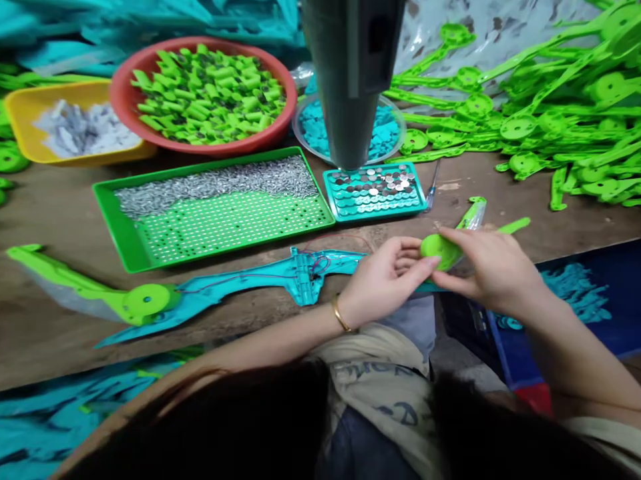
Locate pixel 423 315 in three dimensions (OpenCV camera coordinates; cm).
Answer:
(21.2, 20.9, 39.9)

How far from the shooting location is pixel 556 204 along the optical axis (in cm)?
26.9

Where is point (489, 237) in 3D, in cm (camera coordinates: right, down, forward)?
(16.9, -0.4, 17.8)

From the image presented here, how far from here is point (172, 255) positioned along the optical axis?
33.6 centimetres

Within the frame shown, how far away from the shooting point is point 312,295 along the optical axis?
29.1 cm

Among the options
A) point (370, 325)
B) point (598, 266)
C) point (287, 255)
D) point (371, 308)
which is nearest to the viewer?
point (371, 308)

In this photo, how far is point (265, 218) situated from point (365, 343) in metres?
0.290

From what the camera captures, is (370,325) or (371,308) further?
(370,325)

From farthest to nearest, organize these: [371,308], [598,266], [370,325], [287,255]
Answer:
[598,266], [370,325], [287,255], [371,308]

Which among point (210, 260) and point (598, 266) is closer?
point (210, 260)

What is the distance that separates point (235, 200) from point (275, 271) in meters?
0.142

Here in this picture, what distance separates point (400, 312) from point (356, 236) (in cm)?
23.2

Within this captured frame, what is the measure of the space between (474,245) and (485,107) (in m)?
0.319

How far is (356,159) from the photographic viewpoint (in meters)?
0.183

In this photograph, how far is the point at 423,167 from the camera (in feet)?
1.013

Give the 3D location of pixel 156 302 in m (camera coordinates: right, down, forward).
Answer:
(-0.186, 0.098, 0.311)

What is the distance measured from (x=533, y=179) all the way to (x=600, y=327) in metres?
0.778

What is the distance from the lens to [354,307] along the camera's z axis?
19.1 centimetres

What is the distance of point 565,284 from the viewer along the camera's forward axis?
54.2 cm

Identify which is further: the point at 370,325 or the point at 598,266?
the point at 598,266

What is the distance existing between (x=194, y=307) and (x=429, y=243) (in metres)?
0.307

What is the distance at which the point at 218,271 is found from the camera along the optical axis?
0.334 metres

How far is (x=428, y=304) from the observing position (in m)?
0.413
